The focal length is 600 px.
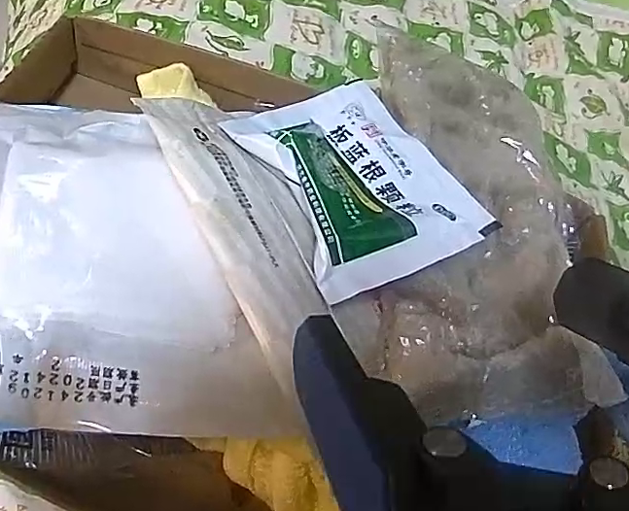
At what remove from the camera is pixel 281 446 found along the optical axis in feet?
0.599

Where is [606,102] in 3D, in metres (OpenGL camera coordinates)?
(0.226, 0.101, -0.405)

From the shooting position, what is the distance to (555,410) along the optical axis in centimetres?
18.5

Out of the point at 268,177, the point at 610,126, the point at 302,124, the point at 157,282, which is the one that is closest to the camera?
the point at 157,282

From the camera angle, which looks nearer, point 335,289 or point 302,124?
point 335,289

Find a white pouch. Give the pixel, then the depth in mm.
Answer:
[94,251], 164 mm

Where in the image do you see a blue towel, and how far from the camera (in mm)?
[532,435], 194 mm

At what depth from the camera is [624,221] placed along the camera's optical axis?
361mm

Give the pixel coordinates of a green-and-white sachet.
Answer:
[366,183]

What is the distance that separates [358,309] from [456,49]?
27.3cm

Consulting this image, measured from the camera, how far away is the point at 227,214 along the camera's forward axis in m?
0.176

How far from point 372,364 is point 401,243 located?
3.8 centimetres

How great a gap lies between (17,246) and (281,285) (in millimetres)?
77

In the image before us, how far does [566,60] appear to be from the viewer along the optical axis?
1.354ft

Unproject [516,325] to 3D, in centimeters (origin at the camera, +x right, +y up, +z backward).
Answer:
(6.7, -2.4, -18.8)

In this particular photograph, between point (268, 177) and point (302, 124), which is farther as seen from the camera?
point (302, 124)

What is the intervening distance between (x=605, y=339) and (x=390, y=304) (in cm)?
7.1

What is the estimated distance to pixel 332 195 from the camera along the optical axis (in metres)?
0.190

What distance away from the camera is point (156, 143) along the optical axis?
0.185 metres

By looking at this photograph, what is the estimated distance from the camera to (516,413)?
180mm
